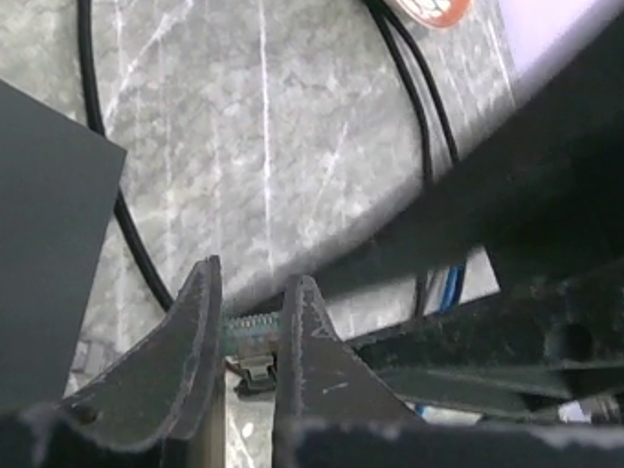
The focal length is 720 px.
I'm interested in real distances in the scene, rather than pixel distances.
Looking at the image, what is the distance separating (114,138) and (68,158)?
0.175 ft

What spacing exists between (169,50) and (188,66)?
0.044ft

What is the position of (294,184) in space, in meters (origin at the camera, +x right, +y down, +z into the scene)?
(-0.011, -0.030, 0.435)

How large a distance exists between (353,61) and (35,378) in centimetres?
32.5

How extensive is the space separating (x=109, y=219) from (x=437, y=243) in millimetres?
179

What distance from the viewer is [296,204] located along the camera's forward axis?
43.4 centimetres

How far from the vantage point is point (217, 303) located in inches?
4.68

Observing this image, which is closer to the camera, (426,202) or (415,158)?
(426,202)

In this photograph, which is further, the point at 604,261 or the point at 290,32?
the point at 290,32

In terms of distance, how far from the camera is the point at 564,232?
0.15m

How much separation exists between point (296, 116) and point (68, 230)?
0.654ft

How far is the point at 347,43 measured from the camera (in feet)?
1.64

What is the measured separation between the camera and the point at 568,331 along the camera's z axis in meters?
0.14

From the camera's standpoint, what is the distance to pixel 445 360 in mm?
147

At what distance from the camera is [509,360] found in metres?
0.14

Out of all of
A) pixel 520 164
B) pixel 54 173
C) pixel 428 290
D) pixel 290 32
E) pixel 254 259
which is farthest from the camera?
pixel 428 290

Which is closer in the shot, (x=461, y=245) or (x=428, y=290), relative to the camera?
(x=461, y=245)

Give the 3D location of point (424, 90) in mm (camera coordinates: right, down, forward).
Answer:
(92, -117, 584)

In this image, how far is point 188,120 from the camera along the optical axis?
0.37 m

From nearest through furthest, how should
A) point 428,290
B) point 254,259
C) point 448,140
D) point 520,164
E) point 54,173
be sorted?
1. point 520,164
2. point 54,173
3. point 254,259
4. point 428,290
5. point 448,140

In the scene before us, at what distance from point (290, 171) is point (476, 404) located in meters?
0.26

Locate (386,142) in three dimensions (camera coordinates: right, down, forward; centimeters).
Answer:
(5.4, -6.7, 52.5)

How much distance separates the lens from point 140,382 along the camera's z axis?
8.7cm
